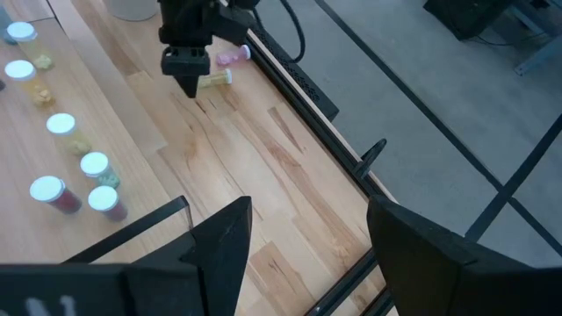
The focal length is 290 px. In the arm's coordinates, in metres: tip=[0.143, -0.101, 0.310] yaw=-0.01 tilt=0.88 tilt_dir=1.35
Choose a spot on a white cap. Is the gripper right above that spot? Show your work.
White cap: pixel (47, 187)
Going straight down, the gripper lands at: (235, 283)
Error right in the picture ≈ -0.204 m
Error up in the picture ≈ 0.075 m
Picture right, in the arm's axes = (cos(yaw), sin(yaw)) = (cos(-0.01), sin(-0.01)) = (1.000, -0.010)
Picture up, in the arm's axes = (-sin(yaw), cos(yaw)) = (0.010, 1.000)
Move = error right × picture right + error up × picture up = -0.204 × (1.000, -0.010) + 0.075 × (0.010, 1.000) = (-0.203, 0.077) m
Target = tip + move = (0.143, -0.101) + (-0.203, 0.077) = (-0.060, -0.024) m
Distance to move = √((-0.203)² + 0.077²) = 0.217 m
Lined up (within 0.02 m)? 0.217 ≥ 0.02, so no
